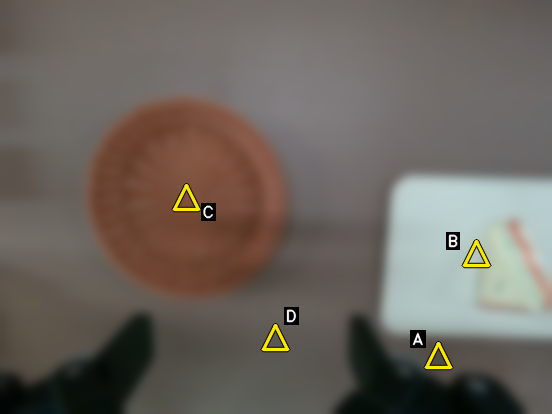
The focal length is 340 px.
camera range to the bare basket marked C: 518 millimeters
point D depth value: 572 millimeters
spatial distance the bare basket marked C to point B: 474 millimeters
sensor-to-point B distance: 543 millimeters
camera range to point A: 574 millimeters
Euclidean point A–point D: 285 millimeters
